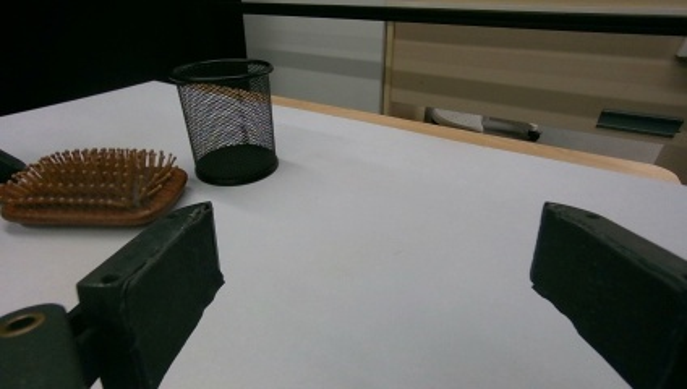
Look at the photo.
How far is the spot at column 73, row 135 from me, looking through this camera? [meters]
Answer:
0.434 metres
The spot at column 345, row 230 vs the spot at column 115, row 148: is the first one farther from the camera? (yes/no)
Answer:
No
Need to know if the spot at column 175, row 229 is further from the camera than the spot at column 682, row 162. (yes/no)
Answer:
No
